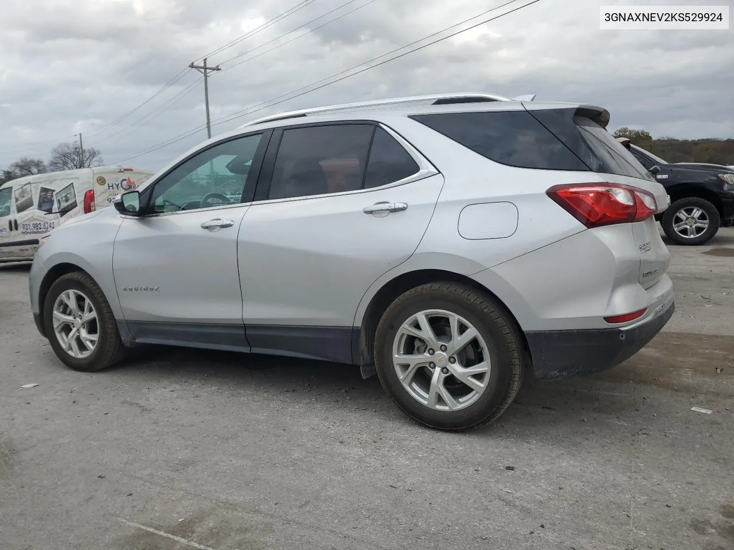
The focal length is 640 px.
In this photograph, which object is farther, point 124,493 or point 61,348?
point 61,348

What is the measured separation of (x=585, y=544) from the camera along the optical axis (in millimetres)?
2473

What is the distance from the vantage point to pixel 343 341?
12.5 feet

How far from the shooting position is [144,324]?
464cm

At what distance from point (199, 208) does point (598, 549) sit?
317 centimetres

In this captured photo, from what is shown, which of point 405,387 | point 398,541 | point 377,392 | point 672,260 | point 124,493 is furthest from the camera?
point 672,260

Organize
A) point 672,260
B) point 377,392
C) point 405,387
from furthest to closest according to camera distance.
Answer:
point 672,260, point 377,392, point 405,387

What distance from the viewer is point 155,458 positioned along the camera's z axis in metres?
3.37

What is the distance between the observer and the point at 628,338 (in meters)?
3.16

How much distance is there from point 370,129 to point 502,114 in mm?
797

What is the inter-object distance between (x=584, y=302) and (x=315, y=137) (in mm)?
1960

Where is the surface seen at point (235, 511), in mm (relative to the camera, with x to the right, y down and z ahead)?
(-572, 1029, 2801)

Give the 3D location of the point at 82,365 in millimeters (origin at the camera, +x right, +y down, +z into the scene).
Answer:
(-2185, 698, 4941)

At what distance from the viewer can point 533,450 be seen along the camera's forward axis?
334 centimetres

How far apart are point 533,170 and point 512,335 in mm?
854

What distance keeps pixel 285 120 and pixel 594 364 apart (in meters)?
2.48

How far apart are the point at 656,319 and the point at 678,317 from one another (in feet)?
10.2

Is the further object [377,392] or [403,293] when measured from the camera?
[377,392]

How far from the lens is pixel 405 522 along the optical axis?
267cm

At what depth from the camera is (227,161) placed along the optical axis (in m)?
4.40

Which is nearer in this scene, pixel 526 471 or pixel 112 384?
pixel 526 471

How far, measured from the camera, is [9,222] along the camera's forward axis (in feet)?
39.2

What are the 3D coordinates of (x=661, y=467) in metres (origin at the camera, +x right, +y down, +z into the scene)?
(1.41, 0.92, 3.09)
